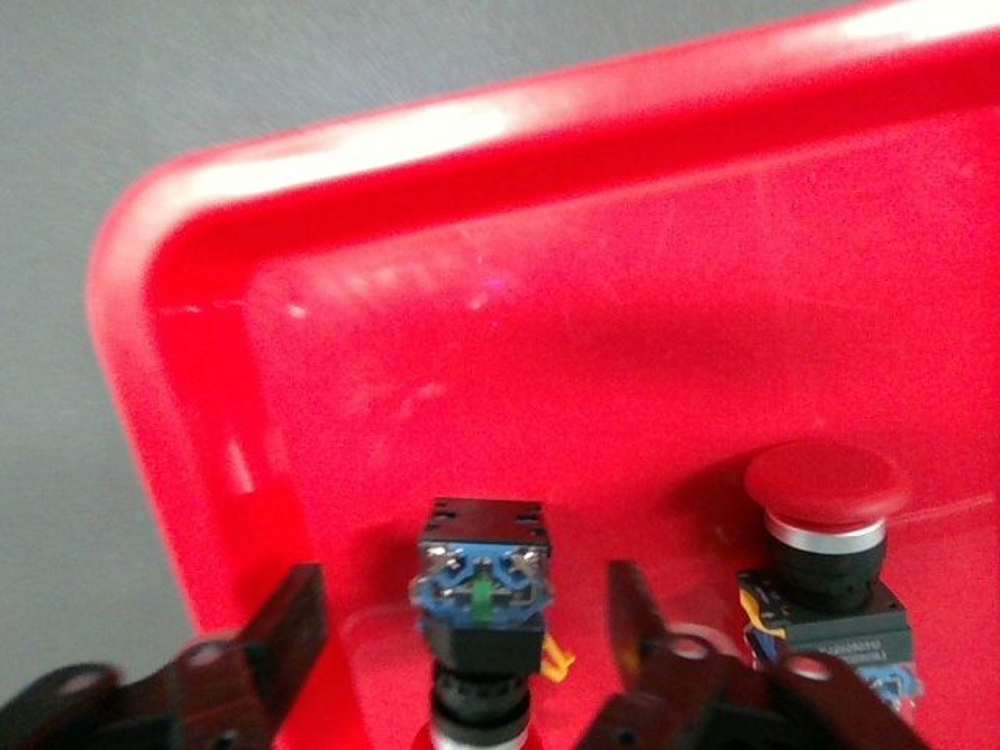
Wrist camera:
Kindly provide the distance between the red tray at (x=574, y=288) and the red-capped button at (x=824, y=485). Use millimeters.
83
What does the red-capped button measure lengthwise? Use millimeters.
43
